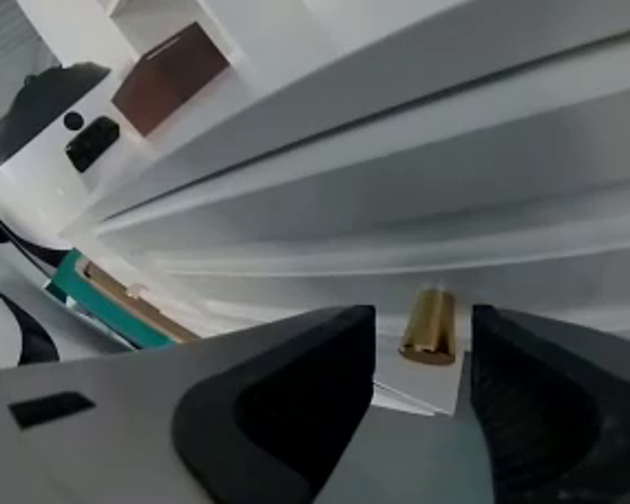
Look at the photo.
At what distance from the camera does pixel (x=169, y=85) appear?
475 mm

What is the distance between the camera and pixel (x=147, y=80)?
476 mm

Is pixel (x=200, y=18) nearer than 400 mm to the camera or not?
No

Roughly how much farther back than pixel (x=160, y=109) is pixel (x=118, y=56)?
365 mm

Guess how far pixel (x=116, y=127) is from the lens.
860 mm

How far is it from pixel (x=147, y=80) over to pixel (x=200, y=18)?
350 mm

